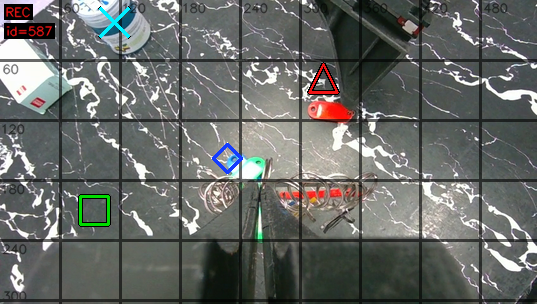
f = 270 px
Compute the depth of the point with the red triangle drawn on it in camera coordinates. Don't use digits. thirty-two centimetres
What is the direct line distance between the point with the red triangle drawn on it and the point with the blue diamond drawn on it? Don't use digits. fifteen centimetres
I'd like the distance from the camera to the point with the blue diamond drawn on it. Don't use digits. thirty-one centimetres
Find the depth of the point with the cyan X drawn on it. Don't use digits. thirty-three centimetres
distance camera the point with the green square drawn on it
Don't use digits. thirty-one centimetres
